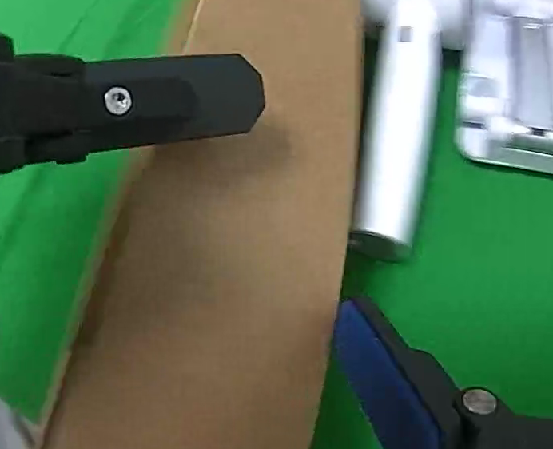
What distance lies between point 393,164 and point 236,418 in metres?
0.101

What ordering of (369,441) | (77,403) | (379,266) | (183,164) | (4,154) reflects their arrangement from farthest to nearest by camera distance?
(379,266), (369,441), (183,164), (77,403), (4,154)

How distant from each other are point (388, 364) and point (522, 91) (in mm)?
140

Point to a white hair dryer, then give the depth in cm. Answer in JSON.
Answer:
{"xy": [403, 53], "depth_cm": 18.3}

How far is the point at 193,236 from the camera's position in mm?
121

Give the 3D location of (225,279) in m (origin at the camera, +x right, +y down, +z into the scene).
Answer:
(-0.013, 0.014, 0.123)

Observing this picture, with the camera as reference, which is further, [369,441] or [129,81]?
[369,441]

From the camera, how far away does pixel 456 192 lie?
0.640ft

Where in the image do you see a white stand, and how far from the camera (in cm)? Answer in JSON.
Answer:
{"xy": [527, 95], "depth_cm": 18.0}

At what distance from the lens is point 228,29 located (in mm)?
141

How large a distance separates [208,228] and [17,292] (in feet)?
0.527

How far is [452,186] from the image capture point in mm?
197

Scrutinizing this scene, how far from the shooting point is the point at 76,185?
9.87 inches

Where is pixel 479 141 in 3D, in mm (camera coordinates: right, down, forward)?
(84, -31, 186)

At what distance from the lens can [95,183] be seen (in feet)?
0.813

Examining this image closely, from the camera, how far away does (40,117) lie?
0.070 m

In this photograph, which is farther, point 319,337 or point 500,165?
point 500,165

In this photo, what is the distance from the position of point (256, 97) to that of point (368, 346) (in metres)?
0.063

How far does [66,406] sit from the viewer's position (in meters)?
0.099
